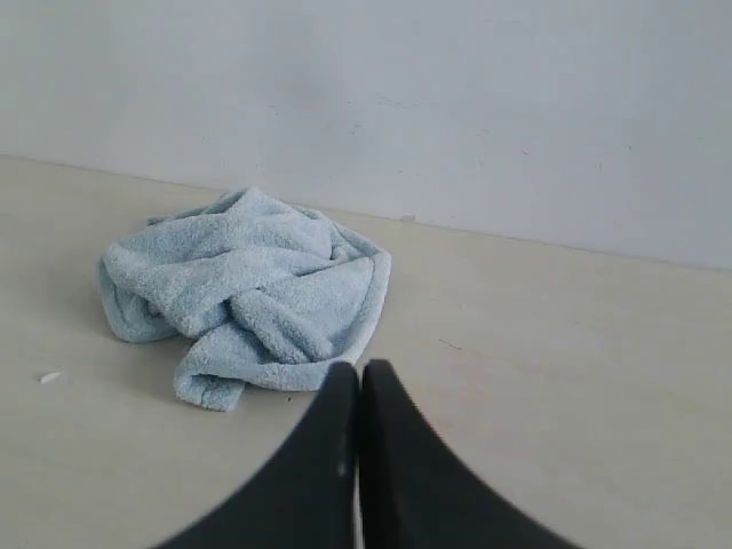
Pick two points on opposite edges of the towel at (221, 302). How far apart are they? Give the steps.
Physical size ~ 26.2 cm
Endpoints: (112, 328), (390, 264)
Size in the image = sqrt((390 - 112)**2 + (328 - 264)**2) = 285 px
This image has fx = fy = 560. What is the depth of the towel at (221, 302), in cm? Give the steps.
Depth = focal length * physical size / size in the image = 560 * 26.2 / 285 = 51.5 cm
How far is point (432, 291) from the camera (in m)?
0.558
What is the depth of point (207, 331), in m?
0.460
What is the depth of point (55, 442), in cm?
37.7
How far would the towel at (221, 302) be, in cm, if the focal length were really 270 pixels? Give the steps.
Depth = focal length * physical size / size in the image = 270 * 26.2 / 285 = 24.8 cm
